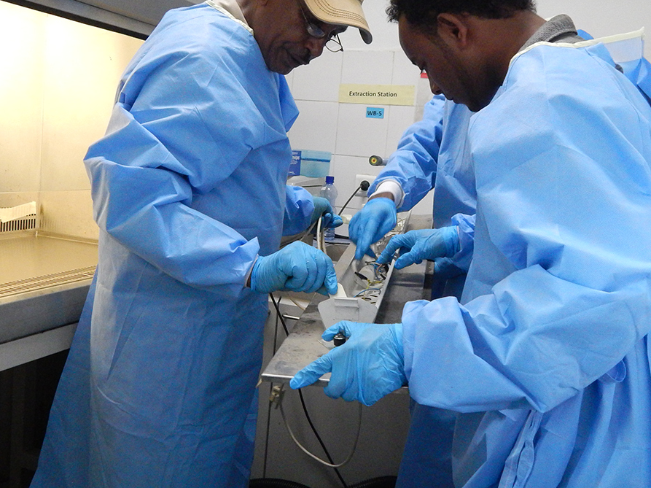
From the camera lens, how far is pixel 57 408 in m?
1.35

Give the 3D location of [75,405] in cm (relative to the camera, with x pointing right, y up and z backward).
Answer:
(-59, -38, -133)

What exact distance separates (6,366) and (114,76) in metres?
1.01

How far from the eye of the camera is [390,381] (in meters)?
0.82

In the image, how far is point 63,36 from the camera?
175cm

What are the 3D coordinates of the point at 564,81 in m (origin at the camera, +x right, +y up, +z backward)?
(0.30, 0.20, -0.72)

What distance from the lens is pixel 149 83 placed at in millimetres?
1069

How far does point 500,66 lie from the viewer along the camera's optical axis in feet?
3.12

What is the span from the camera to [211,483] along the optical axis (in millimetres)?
1250

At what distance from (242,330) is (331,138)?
175cm

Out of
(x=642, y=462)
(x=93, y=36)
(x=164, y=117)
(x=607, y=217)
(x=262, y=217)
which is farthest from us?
(x=93, y=36)

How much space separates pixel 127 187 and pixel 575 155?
0.71 metres

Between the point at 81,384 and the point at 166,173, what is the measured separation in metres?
0.61

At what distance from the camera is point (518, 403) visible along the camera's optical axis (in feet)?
2.45

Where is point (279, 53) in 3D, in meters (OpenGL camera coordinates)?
(-0.10, 0.41, -1.20)

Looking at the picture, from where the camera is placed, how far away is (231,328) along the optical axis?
3.99 ft

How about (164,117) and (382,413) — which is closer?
(164,117)

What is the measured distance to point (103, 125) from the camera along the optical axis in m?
1.80

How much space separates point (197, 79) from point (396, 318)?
63cm

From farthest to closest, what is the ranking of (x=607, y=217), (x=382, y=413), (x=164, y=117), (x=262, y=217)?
(x=382, y=413), (x=262, y=217), (x=164, y=117), (x=607, y=217)

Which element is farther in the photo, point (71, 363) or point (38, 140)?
point (38, 140)

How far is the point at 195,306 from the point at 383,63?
6.36 ft

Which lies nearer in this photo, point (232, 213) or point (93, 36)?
point (232, 213)
